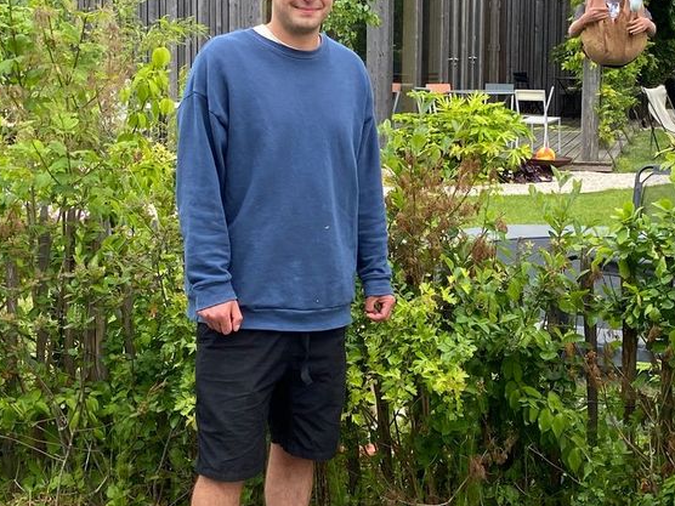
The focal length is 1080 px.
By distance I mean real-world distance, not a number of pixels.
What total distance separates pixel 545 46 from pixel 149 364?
62.8 feet

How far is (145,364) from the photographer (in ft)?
11.9

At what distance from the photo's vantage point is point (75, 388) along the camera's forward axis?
3.71m

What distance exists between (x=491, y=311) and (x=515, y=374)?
0.20m

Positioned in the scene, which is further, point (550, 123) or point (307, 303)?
point (550, 123)

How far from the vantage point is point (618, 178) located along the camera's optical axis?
12701 millimetres

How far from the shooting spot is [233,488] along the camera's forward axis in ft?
9.61

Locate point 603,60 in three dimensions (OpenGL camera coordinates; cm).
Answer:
(210, 152, -836)

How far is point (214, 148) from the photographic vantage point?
280 centimetres

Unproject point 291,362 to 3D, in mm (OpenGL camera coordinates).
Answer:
(-119, -290, -2957)

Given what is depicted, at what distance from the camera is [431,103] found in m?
3.40

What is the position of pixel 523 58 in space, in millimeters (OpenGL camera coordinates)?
(3748, 3903, -21408)

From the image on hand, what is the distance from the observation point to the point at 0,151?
3.77 meters

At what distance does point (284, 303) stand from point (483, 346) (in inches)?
26.7

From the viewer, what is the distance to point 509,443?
10.8ft

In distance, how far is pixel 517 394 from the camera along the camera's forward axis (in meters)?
3.20

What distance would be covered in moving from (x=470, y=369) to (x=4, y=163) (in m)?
1.71

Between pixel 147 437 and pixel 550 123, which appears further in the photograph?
pixel 550 123

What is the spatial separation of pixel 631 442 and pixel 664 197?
0.74 metres

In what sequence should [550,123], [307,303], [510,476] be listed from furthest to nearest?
[550,123]
[510,476]
[307,303]

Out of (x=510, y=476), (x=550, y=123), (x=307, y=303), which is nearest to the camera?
(x=307, y=303)

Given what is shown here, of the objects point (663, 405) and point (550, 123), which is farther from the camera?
point (550, 123)

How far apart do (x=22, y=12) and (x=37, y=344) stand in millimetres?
1129
